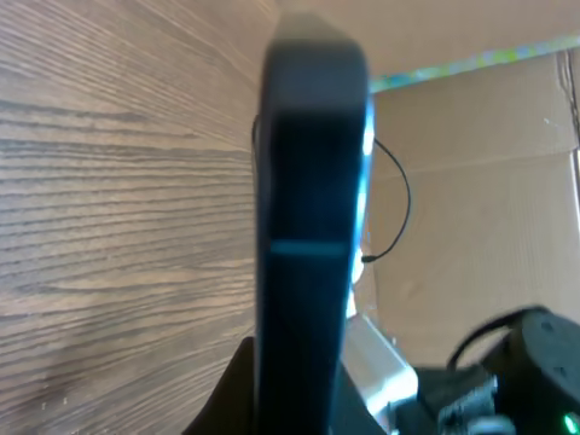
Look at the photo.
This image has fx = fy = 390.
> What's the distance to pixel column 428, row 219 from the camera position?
95.1 centimeters
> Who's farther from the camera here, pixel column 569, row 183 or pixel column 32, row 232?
pixel column 569, row 183
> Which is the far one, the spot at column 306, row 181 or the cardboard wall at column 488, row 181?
the cardboard wall
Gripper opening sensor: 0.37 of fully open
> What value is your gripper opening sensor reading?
0.37 of fully open
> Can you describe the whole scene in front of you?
A tall, blurry dark object fills the middle of the view, very close to the camera. Behind it are a brown wood-grain surface on the left and tan cardboard on the right, with a strip of green and blue along one edge. Dark equipment and a thin black cable can be seen on the right-hand side.
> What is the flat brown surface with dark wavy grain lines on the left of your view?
A wood-grain surface, like a tabletop
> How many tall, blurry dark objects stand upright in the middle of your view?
One
